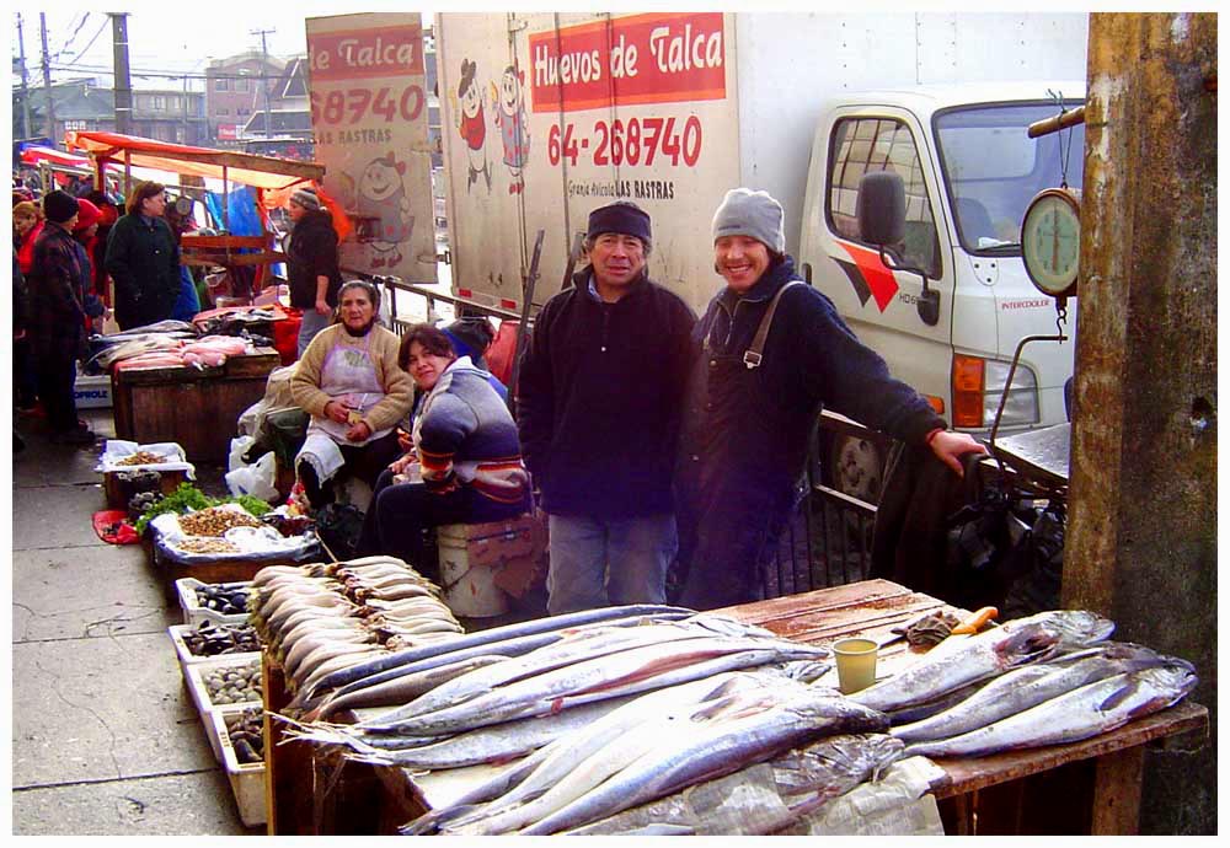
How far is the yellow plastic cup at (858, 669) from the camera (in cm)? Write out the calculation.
Edges: (853, 637), (853, 694)
Real size ≈ 12.4 cm
Apparent size = 694 - 637 = 57 px
Focal length ≈ 1360 px
Distance = focal length · real size / apparent size = 1360 · 12.4 / 57 = 295.9 cm
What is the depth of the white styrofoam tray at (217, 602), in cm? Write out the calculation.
Edges: (176, 593), (252, 593)
Real size ≈ 34.5 cm
Apparent size = 252 - 176 = 76 px
Distance = focal length · real size / apparent size = 1360 · 34.5 / 76 = 617.4 cm
